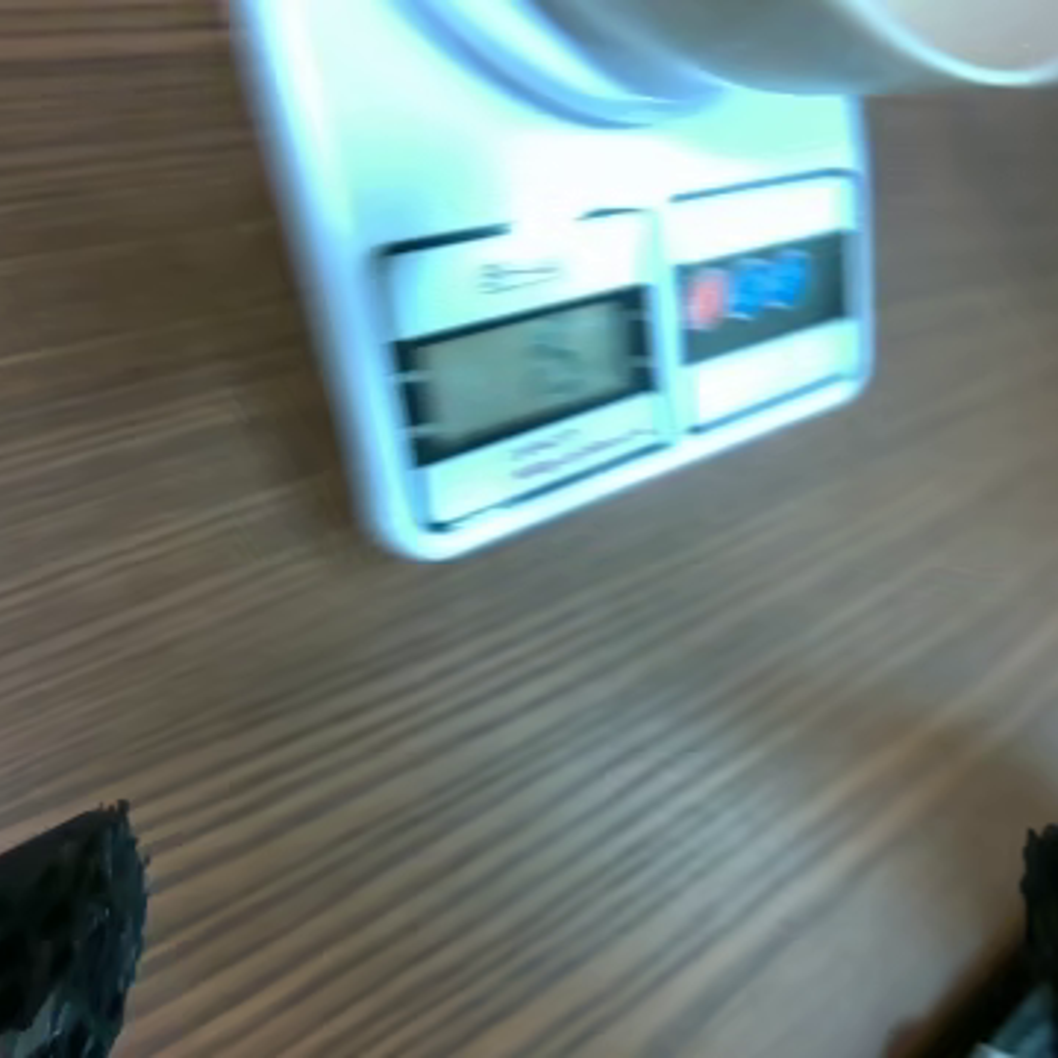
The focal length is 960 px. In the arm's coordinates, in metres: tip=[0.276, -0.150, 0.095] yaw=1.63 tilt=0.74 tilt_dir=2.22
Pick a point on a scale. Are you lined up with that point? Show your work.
Scale: pixel (577, 216)
Where the gripper would land if it went straight down: (254, 671)
Offset right in the image: about 0.058 m
Offset up in the image: about 0.090 m
Image right, in the arm's axes = (cos(yaw), sin(yaw)) = (cos(1.63), sin(1.63)) = (-0.059, 0.998)
Image up, in the arm's axes = (-sin(yaw), cos(yaw)) = (-0.998, -0.059)
Move = offset right * image right + offset up * image up = 0.058 * (-0.059, 0.998) + 0.090 * (-0.998, -0.059) = (-0.093, 0.053) m
Goal = tip + move = (0.276, -0.150) + (-0.093, 0.053) = (0.183, -0.097) m
Distance to move = sqrt((-0.093)^2 + 0.053^2) = 0.107 m
Lined up (within 0.02 m)? 0.107 >= 0.02, so no
